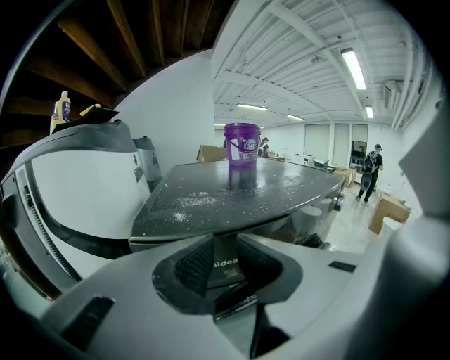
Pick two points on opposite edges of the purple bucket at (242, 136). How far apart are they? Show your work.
Physical size ~ 14.1 cm
Opposite edges: (226, 144), (258, 144)
Apparent size = 258 - 226 = 32 px
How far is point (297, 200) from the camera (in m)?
0.163
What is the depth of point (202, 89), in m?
1.236
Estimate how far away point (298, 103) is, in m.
2.825
